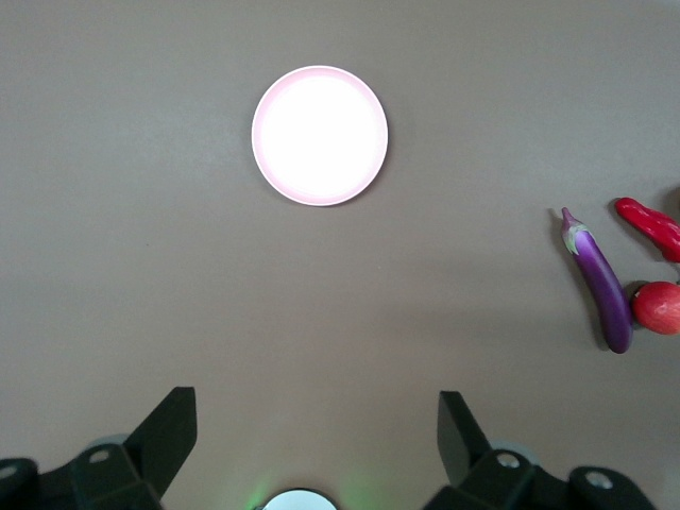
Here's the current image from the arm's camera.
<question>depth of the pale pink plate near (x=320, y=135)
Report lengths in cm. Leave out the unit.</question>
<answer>61.4</answer>
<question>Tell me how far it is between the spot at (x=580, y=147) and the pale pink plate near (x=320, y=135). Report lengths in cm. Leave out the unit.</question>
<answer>39.4</answer>
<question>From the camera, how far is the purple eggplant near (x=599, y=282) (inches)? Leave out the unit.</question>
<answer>24.2</answer>
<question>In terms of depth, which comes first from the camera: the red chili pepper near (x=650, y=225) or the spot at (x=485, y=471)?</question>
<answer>spot at (x=485, y=471)</answer>
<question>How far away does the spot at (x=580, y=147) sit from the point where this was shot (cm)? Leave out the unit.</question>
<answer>61.9</answer>
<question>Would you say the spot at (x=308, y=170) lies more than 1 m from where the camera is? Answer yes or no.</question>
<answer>no</answer>
